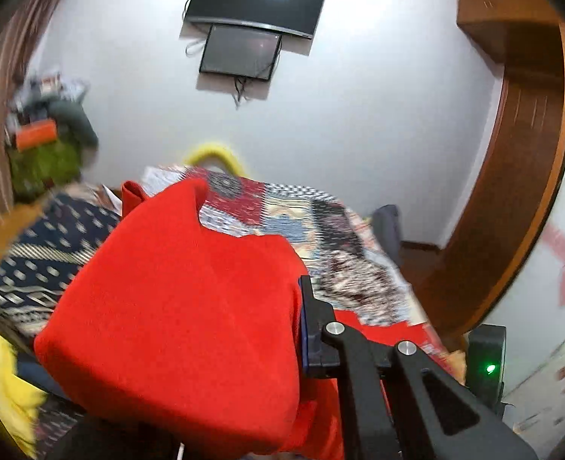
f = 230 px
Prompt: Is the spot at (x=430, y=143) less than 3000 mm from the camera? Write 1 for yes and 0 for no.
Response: 1

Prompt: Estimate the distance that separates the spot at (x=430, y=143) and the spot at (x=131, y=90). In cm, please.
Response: roughly 210.3 cm

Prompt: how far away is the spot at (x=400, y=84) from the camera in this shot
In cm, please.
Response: Close to 117.3 cm.

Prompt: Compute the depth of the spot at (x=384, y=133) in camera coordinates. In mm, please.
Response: The camera is 1357 mm from the spot at (x=384, y=133).

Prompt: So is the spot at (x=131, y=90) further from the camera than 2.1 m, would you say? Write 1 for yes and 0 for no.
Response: 0

